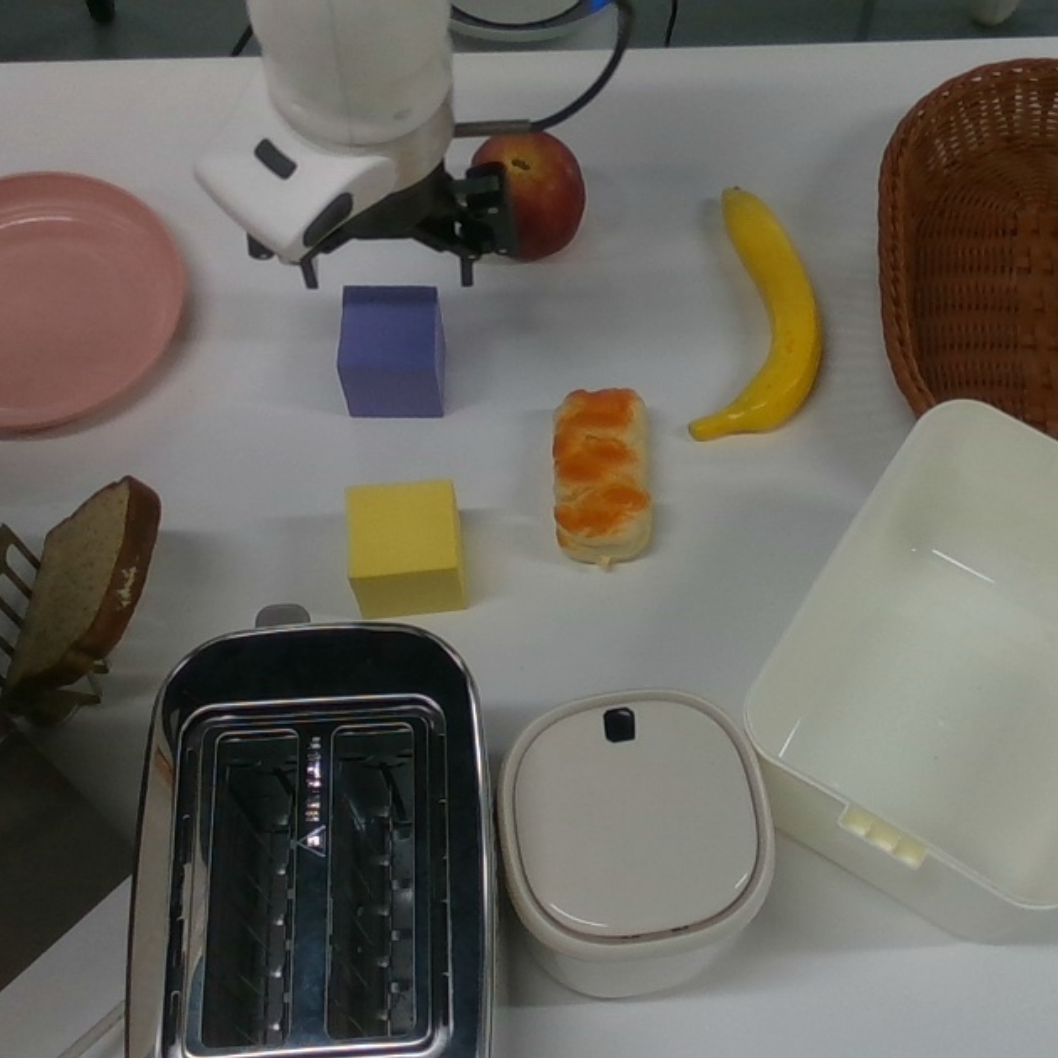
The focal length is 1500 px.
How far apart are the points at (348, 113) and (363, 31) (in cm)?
6.4
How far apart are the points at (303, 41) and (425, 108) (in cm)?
8.1
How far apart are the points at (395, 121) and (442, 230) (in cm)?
16.9
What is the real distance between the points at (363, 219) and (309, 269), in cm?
11.7
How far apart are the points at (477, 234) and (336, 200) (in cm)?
17.0
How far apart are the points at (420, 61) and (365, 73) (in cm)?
2.7
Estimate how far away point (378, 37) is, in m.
0.62
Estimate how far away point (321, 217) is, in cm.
70.3
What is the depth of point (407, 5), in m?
0.61
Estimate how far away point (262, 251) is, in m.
0.84
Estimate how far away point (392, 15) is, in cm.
60.7
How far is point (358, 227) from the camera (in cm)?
77.8
